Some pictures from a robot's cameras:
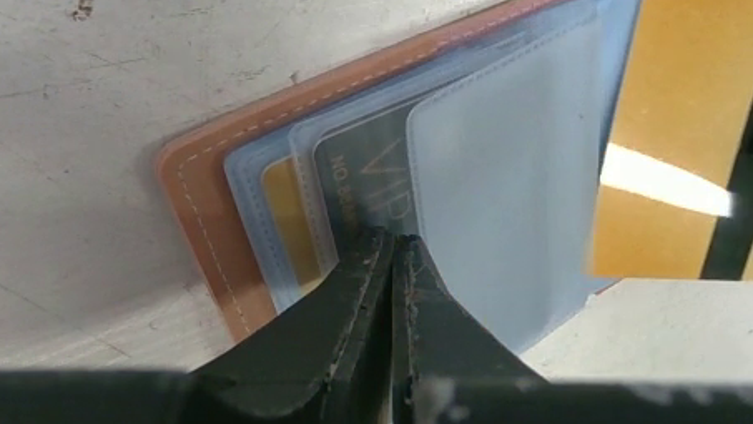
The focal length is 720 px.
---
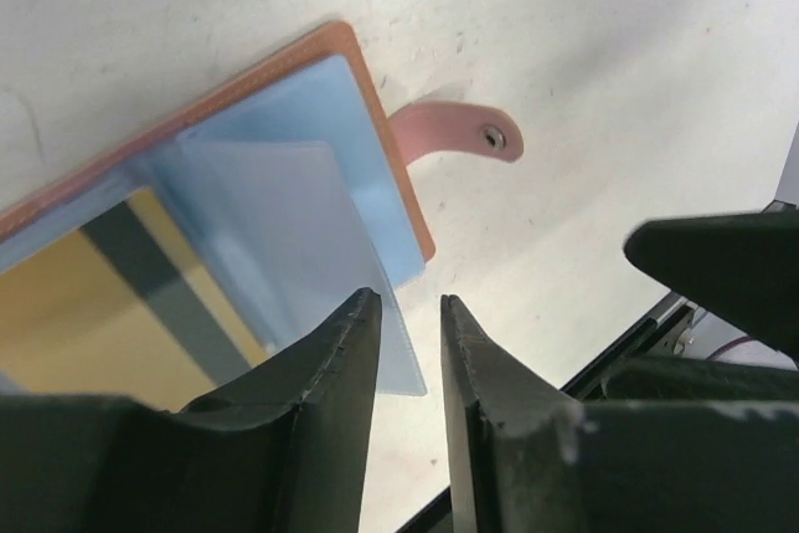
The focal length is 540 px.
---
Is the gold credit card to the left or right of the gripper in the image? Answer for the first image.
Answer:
right
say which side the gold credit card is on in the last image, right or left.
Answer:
left
